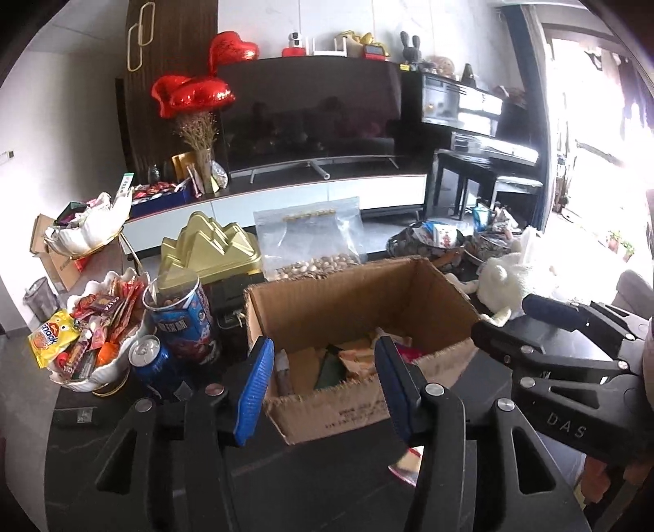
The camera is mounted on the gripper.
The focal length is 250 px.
How much farther off is the gold tin located at 213,249 than the blue can located at 151,360 (centimeters)? Roughly is fine. Answer: Depth difference is 16 cm.
Give me the depth of the open cardboard box located at 351,303. Give it in centimeters. Roughly is fine. Answer: The camera is 34 cm from the open cardboard box located at 351,303.
Guess how far the blue tub located at 179,315 is from the lens. Give it in centimeters. Roughly is fine. Answer: Roughly 30 cm from the viewpoint.
Is the point at 183,203 further away from the camera than the point at 141,308? Answer: yes
Measure the open cardboard box located at 351,303 to the point at 141,308, straight line. Give it in centimeters. Roughly is fine. Answer: Around 32 cm, point to point.
How far away from the viewer does the point at 199,207 sit (centimeters)? Roughly is fine. Answer: 119 cm from the camera.
